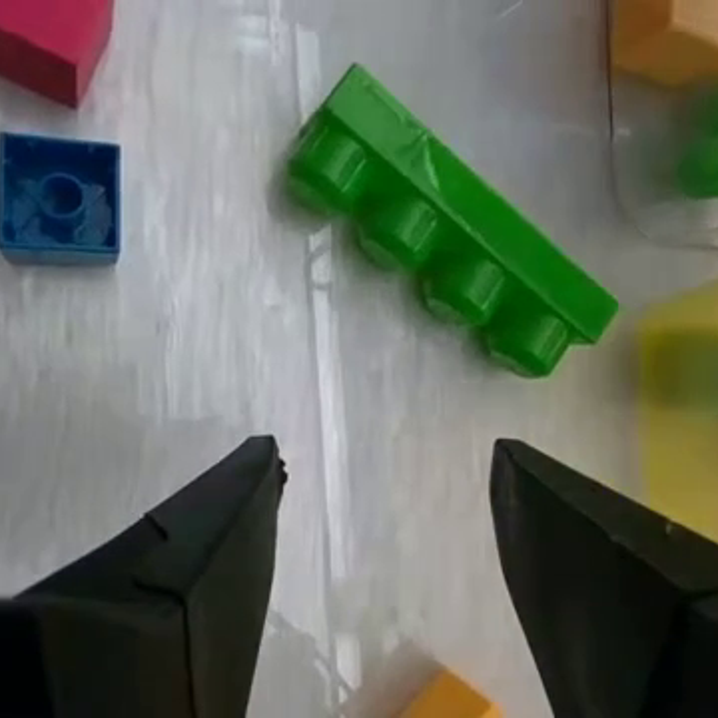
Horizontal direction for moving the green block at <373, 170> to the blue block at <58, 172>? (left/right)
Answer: left
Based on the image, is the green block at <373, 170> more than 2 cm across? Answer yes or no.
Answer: Yes
